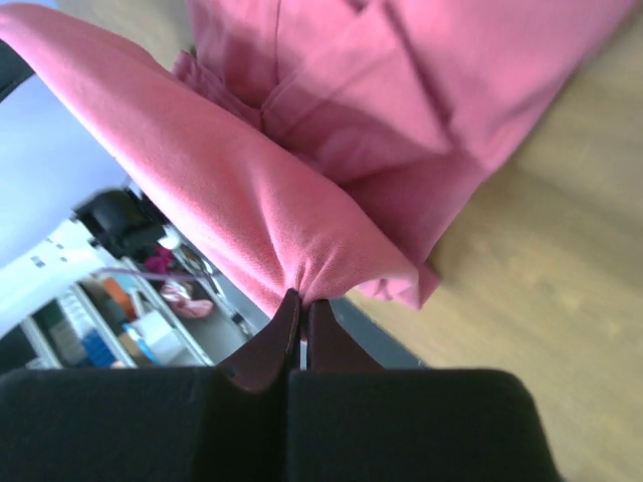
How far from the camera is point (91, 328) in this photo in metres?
2.52

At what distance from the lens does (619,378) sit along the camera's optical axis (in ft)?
0.66

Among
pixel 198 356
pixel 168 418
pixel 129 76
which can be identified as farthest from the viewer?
pixel 198 356

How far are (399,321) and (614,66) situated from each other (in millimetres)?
264

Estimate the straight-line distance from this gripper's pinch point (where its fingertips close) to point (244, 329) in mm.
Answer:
893

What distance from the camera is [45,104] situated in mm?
644

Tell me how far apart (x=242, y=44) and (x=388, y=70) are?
12.1 centimetres

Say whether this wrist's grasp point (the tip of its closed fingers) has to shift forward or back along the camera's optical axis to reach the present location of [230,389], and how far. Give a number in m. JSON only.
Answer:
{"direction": "back", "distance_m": 0.107}

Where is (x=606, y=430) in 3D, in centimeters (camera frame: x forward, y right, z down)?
(23.5, 17.0, 11.3)

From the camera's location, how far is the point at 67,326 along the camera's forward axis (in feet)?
8.36

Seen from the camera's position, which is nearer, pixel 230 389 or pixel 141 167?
pixel 230 389

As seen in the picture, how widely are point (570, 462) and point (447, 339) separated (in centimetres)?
12.2

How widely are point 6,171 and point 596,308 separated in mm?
829

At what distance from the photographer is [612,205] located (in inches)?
5.94

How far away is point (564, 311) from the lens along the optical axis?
20.2 centimetres

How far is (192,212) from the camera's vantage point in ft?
0.54

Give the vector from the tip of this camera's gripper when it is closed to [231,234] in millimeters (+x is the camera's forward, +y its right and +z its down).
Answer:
(8, -31, -23)

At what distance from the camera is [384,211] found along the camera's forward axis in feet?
0.74

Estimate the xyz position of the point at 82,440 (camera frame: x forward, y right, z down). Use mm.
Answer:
(31, -19, 16)

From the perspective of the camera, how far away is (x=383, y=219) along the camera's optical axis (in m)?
0.23

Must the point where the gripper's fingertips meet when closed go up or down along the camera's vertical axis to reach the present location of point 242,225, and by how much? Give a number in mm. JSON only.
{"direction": "up", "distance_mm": 27}

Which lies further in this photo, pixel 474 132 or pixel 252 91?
pixel 252 91

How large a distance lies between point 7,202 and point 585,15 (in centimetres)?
85.3

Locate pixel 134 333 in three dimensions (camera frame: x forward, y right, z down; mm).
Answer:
(2379, -1155, 551)

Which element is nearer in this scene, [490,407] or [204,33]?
[490,407]

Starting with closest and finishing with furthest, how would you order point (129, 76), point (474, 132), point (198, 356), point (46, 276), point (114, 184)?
point (474, 132), point (129, 76), point (46, 276), point (114, 184), point (198, 356)

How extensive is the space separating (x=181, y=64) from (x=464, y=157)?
0.716 feet
